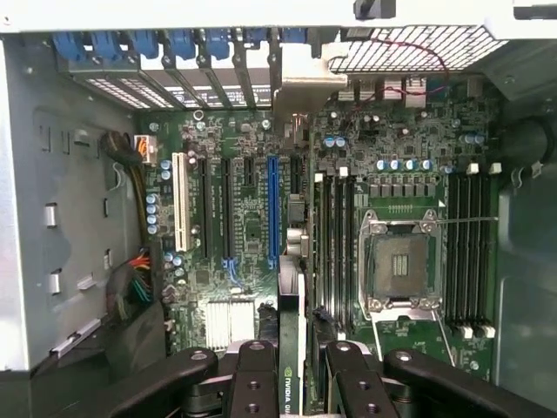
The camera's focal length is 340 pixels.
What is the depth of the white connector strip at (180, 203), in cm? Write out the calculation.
Physical size: about 8.5 cm
Endpoints: (179, 152), (182, 251)
Size in pixels = sqrt((182 - 179)^2 + (251 - 152)^2) = 99 px
Depth = focal length * physical size / size in pixels = 340 * 8.5 / 99 = 29.2 cm
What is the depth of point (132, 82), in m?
0.219
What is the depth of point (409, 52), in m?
0.224
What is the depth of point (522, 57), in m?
0.214
